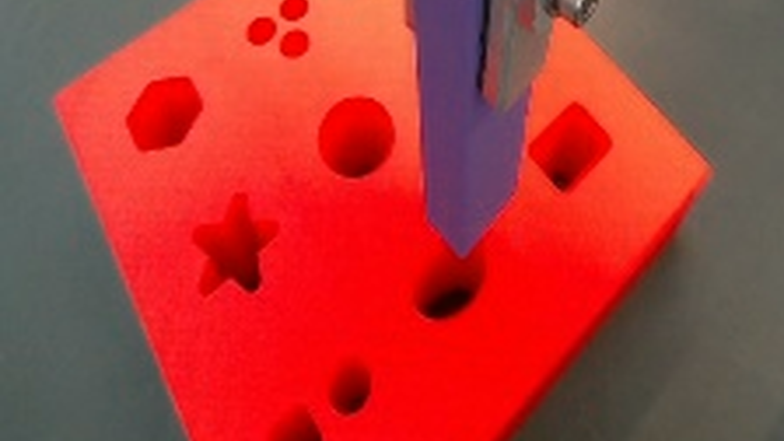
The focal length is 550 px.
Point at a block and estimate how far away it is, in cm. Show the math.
Position in the image: (337, 379)
Opposite edges: (109, 60), (533, 405)
Span in the image = sqrt((533 - 109)^2 + (405 - 60)^2) = 547 px
Physical span: about 23.9 cm
Distance = focal length * physical span / span in the image = 550 * 23.9 / 547 = 24.0 cm
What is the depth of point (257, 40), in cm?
29.4
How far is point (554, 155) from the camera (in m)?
0.282
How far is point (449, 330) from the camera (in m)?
0.220
